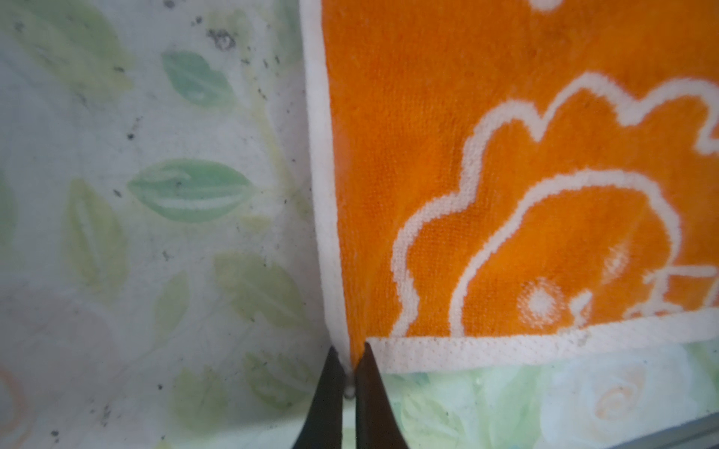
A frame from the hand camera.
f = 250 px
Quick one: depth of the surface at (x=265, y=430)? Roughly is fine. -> It's roughly 10cm from the lens.
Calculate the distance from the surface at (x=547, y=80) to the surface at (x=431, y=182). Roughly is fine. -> It's about 5cm.
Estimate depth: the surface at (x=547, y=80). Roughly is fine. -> About 9cm.
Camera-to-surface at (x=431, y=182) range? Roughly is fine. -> Depth: 9cm.
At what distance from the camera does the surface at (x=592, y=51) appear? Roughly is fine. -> 9cm from the camera.
